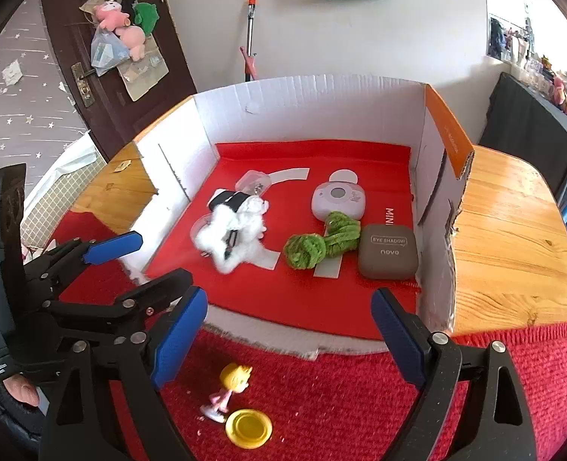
- Is the separation between the eyeshadow case near (388, 255) and the camera under 100 mm?
A. No
B. Yes
- A.
- Is the separation between pixel (458, 208) and the camera under 50 mm?
A. No
B. Yes
- A.
- Is the separation between the pink compact near (338, 201) and the camera under 300 mm?
A. Yes
B. No
- A.
